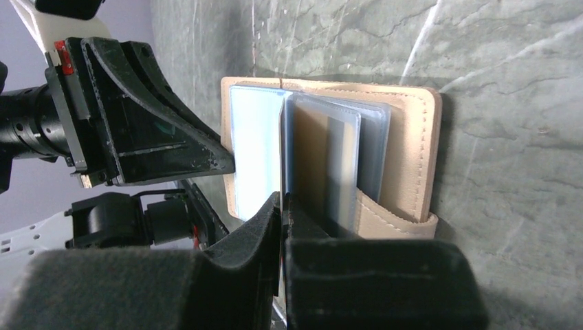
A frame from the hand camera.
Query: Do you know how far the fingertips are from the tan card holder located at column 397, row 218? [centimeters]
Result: My estimate: 6.4 cm.
